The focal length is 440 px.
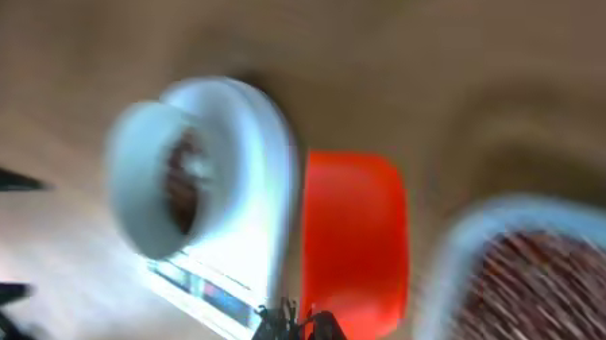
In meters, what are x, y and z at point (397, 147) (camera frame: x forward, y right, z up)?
(0.309, 0.067, 0.016)

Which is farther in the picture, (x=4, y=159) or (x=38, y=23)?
(x=4, y=159)

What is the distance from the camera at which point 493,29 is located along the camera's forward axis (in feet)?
0.888

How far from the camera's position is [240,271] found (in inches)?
14.47

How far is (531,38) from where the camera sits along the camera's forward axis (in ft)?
0.849

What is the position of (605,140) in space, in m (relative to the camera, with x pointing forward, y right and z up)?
(0.239, 0.168, 0.016)

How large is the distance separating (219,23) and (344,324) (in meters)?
0.345

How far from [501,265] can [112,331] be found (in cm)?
46.8

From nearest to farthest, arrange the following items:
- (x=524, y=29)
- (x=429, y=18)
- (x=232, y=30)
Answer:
1. (x=524, y=29)
2. (x=429, y=18)
3. (x=232, y=30)

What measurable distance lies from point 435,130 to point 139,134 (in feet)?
0.773

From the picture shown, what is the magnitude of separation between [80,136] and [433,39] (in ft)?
1.460

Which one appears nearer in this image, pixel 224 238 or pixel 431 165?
pixel 431 165

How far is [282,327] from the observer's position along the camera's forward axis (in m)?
0.082

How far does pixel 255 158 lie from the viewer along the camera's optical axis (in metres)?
0.332

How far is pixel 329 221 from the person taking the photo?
4.60 inches

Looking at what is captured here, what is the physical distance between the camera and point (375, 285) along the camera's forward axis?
0.115 metres

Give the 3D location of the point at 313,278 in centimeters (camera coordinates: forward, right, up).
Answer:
(11.4, 0.3, -2.8)

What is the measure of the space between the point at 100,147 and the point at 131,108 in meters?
0.076

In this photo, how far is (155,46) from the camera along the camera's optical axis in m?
0.453

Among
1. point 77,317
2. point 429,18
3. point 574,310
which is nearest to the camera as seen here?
point 574,310

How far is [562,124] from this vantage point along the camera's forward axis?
25.1 centimetres

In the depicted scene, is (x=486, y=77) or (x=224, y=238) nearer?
(x=486, y=77)

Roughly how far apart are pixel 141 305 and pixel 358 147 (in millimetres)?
322
